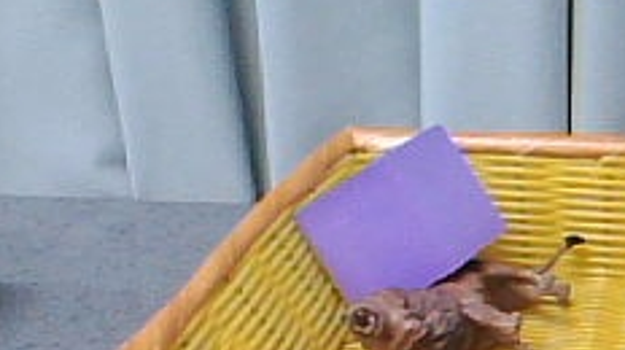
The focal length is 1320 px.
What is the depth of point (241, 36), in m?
0.80
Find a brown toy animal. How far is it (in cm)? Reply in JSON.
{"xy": [464, 316], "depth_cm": 55.1}
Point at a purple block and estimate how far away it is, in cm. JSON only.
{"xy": [418, 214], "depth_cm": 57.4}
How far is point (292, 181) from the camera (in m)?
0.61
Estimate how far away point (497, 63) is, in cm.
74.8
